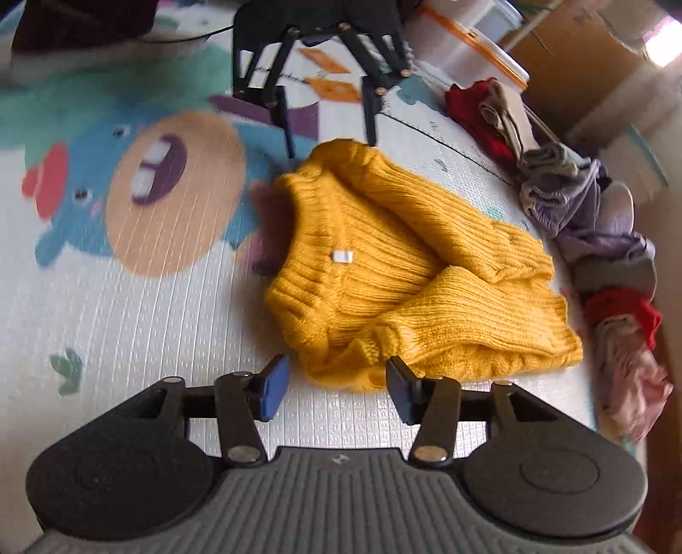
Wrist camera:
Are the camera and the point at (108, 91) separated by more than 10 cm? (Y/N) Y
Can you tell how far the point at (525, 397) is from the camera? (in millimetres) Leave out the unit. 73
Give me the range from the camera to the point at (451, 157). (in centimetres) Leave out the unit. 43.8
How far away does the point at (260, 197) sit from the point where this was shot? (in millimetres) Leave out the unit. 236
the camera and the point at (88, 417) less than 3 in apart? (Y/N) N
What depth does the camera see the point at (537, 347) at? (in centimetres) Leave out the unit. 26.3
